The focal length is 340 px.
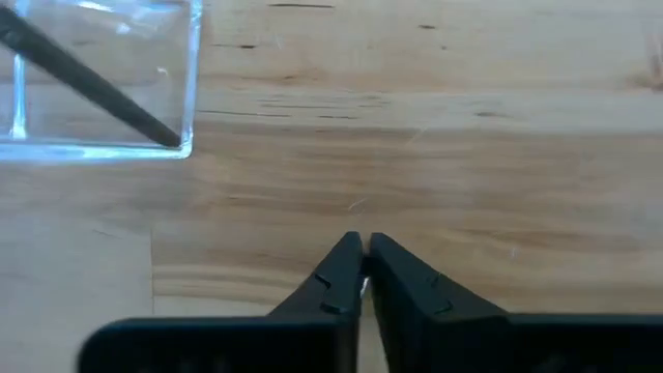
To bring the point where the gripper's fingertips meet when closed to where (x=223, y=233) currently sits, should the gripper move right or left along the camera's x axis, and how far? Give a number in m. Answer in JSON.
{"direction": "left", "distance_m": 0.047}

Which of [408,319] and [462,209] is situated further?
[462,209]

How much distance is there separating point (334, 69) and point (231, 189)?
1.93 inches

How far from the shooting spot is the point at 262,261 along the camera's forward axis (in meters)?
0.108

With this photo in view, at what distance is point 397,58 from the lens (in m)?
0.101

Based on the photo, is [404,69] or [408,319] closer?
[408,319]

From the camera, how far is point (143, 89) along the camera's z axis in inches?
4.05

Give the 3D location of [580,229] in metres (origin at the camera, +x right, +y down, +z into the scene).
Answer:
(0.077, 0.013, 0.105)

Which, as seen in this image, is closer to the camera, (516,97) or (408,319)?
(408,319)

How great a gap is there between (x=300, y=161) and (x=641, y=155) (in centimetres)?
10.5

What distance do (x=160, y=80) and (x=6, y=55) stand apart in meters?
0.049

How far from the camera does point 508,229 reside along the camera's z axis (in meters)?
0.105

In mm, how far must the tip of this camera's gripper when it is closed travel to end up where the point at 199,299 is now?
59

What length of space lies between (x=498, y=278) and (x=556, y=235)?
0.022 meters

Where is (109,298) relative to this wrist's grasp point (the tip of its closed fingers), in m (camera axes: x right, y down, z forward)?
(-0.086, 0.019, 0.001)

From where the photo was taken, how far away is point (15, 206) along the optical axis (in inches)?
4.26

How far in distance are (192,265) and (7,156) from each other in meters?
0.069

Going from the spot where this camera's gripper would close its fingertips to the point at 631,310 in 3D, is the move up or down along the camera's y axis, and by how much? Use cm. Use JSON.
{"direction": "down", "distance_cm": 2.1}

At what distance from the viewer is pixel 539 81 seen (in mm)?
101

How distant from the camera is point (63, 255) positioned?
10.9 centimetres

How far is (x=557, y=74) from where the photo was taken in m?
0.101

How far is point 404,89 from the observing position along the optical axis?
0.102m

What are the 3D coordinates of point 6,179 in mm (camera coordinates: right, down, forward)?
(-107, -2, 108)

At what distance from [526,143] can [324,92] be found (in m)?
0.064

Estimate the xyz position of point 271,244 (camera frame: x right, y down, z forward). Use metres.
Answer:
(-0.021, 0.018, 0.107)
